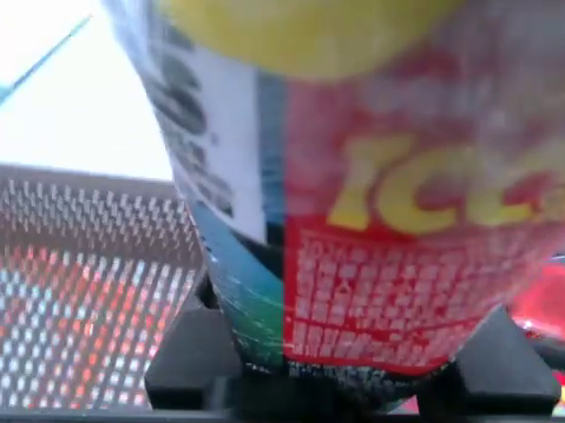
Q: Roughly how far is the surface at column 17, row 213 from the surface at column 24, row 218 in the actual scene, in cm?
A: 0.6 cm.
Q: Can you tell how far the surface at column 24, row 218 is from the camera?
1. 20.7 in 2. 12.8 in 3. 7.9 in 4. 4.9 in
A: 2
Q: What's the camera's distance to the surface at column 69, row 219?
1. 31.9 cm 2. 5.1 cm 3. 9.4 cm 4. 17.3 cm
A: 1
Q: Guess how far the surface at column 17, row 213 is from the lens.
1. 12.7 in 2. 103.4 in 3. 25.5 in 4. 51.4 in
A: 1
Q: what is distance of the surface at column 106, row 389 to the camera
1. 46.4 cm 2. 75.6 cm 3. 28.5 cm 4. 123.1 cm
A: 3
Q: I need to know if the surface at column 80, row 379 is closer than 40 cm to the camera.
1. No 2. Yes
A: 2
